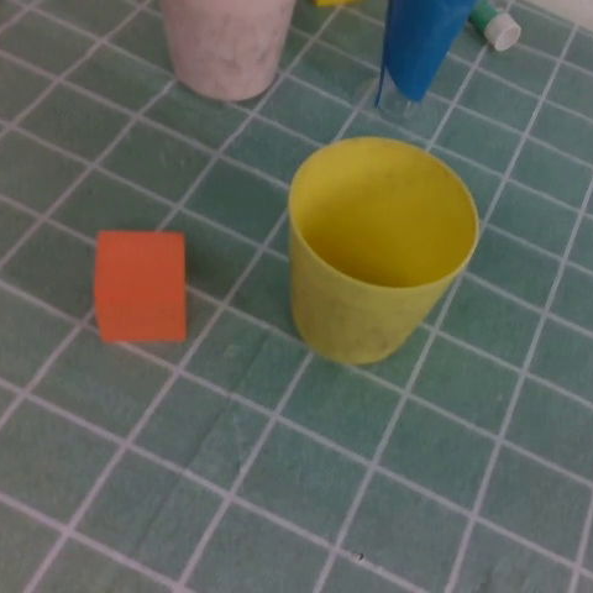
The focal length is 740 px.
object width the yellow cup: 7.5 centimetres.
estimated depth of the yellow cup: 36.6 centimetres.
